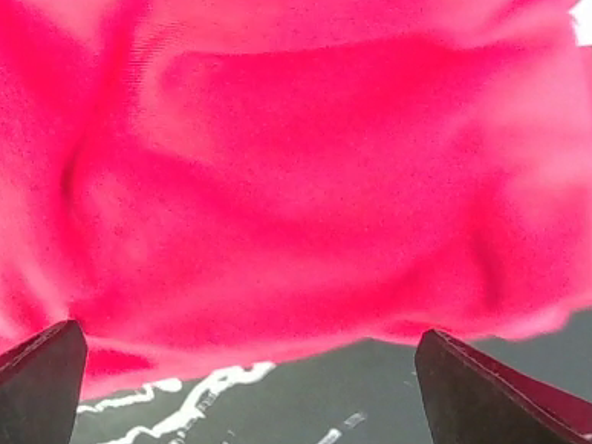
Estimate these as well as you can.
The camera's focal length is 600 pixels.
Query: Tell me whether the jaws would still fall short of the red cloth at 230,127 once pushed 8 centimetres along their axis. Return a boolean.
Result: False
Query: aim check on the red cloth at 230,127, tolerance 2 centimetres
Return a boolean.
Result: False
